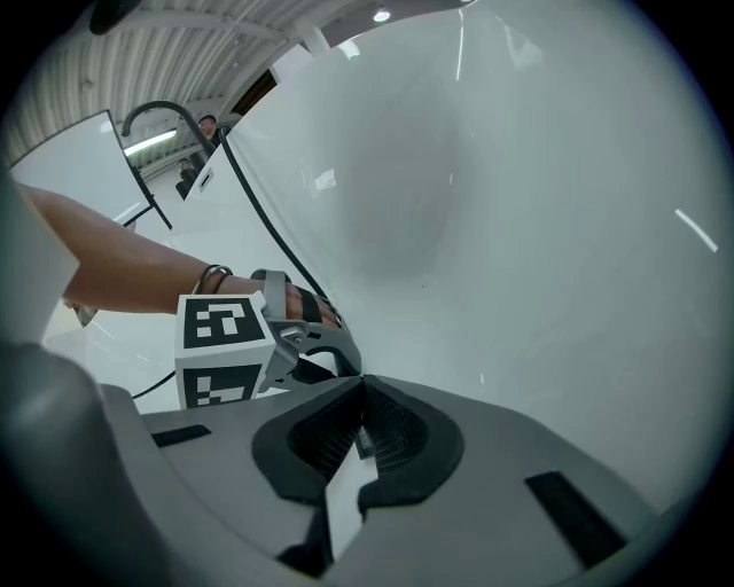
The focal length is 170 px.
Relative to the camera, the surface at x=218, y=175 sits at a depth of 40.3 cm.
